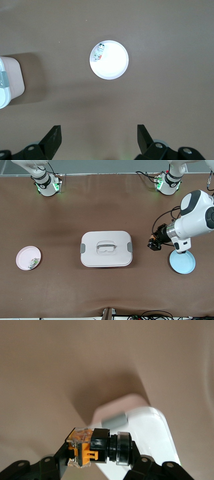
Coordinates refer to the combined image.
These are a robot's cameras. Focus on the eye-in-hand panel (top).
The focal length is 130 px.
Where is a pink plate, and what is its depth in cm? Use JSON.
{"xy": [113, 65], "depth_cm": 62.4}
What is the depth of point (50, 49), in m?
0.63
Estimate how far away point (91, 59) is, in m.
0.62
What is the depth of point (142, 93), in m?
0.65
